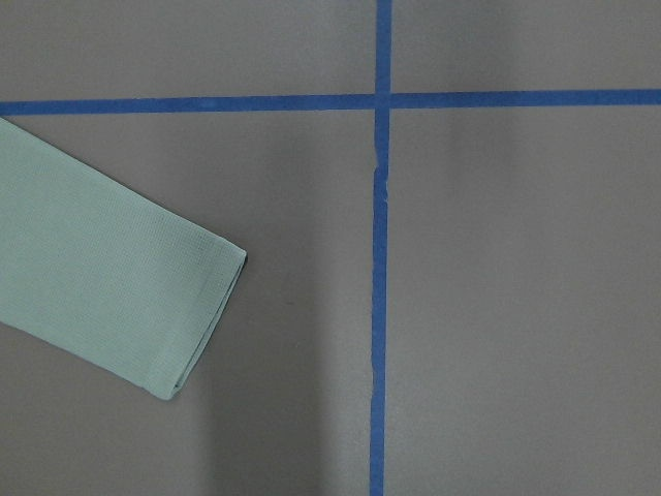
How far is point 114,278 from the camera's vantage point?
348mm

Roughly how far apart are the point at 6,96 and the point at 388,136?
27.9 cm

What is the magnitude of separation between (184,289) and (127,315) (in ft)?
0.155

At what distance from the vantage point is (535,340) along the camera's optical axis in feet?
1.069

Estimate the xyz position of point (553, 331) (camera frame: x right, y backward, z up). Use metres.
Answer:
(0.150, -0.324, -0.058)

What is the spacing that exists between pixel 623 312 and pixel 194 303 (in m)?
0.295

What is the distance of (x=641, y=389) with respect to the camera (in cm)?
32.2

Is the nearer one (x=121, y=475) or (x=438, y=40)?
(x=438, y=40)

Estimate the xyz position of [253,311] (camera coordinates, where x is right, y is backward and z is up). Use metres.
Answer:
(-0.056, -0.342, -0.047)

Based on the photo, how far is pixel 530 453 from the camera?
1.084 feet

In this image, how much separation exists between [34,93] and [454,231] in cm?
31.6

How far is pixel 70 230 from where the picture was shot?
0.349m

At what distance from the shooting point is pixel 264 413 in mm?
345

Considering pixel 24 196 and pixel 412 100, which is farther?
pixel 24 196

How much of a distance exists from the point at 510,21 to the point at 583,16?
1.81 inches

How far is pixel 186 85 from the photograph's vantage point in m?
0.335

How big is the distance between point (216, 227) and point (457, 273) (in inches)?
6.75

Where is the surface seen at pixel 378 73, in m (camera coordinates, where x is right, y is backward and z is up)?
(0.032, -0.323, 0.117)

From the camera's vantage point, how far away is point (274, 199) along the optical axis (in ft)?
1.099

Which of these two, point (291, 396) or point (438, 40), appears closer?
point (438, 40)

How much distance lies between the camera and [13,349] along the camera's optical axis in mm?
359
